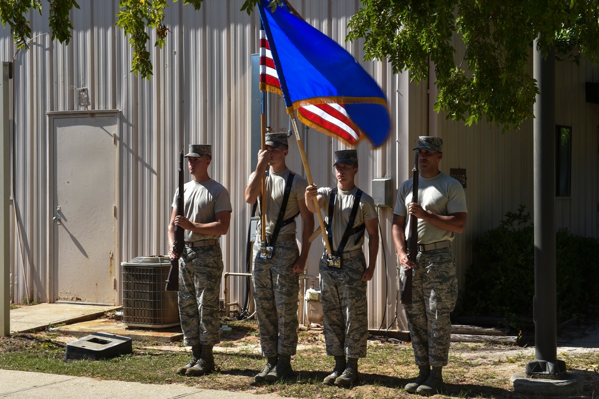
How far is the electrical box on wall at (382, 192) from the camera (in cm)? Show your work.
Endpoints: (382, 177), (382, 207)
True size ~ 35.9 cm
Size in pixels = 207 - 177 = 30 px
Focal length ~ 1470 px
Depth = focal length * true size / size in pixels = 1470 * 35.9 / 30 = 1759.1 cm
